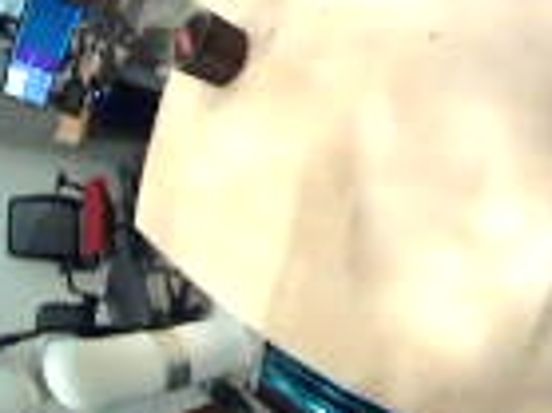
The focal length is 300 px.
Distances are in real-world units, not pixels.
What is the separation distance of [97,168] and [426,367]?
2807mm

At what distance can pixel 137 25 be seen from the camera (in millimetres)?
357

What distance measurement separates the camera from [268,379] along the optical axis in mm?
498

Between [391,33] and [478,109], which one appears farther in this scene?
[391,33]

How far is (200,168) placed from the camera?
21.69 inches

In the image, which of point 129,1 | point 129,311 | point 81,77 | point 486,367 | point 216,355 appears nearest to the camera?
point 486,367

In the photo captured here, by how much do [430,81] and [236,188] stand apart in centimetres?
32.4

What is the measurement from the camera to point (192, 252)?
0.558 metres

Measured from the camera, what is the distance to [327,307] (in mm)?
357

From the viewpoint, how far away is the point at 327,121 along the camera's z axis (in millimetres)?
358

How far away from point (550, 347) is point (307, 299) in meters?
0.270

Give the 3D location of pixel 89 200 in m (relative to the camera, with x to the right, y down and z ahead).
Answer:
(-1.218, 0.016, 1.841)

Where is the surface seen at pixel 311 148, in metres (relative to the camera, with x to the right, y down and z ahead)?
(0.045, -0.073, 0.375)

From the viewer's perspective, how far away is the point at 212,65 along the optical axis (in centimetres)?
45.4

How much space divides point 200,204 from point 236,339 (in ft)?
0.783

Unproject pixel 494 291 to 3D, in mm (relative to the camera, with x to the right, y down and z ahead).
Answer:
(192, 90, 230)

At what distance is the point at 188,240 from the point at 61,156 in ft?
7.806

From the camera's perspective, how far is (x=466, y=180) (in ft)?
0.807

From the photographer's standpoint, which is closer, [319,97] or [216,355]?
[319,97]

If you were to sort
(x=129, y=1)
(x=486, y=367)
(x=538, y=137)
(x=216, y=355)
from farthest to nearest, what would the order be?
(x=216, y=355)
(x=129, y=1)
(x=486, y=367)
(x=538, y=137)

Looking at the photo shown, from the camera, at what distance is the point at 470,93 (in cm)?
23.7

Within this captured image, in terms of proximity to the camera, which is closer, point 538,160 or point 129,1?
point 538,160

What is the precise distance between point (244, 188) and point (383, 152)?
230 mm
